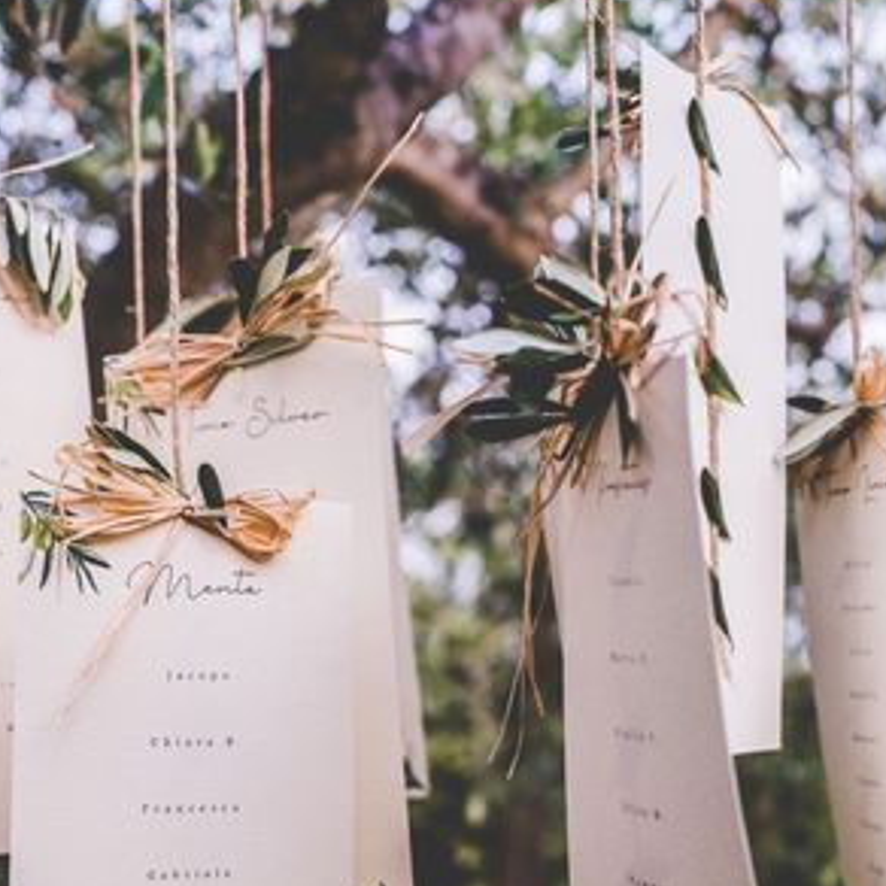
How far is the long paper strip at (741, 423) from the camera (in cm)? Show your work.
Edge pixels: (706, 87), (737, 756)
Physical size ~ 29.4 cm
Size in pixels = sqrt((737 - 706)**2 + (756 - 87)**2) = 670 px
Focal length ~ 1660 px
Depth = focal length * physical size / size in pixels = 1660 * 29.4 / 670 = 72.8 cm
